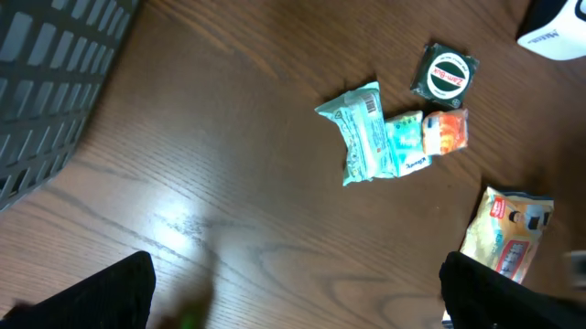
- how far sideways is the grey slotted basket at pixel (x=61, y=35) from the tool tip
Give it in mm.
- Close to 158 mm left.
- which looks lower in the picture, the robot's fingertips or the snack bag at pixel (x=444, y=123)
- The robot's fingertips are lower in the picture.
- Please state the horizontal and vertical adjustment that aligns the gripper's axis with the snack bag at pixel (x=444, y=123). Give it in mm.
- Shift 180 mm right and 40 mm down.
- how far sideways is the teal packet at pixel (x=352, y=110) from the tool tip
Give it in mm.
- Close to 67 mm right.
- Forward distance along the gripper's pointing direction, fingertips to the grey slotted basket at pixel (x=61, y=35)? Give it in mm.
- 147 mm along the approach axis.
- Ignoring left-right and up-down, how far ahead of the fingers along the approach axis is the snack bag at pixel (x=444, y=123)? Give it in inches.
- Roughly 11 in.
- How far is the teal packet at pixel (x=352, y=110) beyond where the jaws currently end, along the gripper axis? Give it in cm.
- About 27 cm along the axis.
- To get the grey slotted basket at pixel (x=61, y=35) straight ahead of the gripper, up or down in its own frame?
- Move the gripper up.
